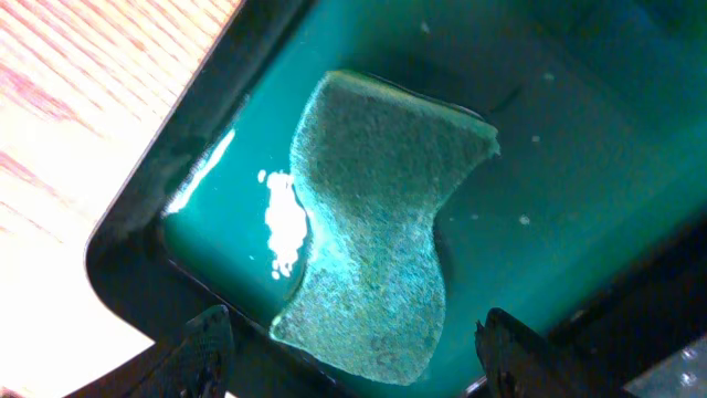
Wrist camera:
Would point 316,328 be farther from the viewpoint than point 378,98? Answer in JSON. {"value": true}
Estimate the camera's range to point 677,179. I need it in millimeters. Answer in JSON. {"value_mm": 147}
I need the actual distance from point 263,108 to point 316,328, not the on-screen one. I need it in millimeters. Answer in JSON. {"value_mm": 105}
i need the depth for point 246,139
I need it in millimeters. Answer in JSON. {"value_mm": 158}
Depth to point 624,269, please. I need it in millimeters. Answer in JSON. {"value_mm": 161}
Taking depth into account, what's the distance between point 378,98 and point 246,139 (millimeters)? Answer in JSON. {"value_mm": 62}
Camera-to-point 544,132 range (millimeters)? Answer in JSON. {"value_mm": 146}
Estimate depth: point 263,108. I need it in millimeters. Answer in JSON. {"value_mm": 153}
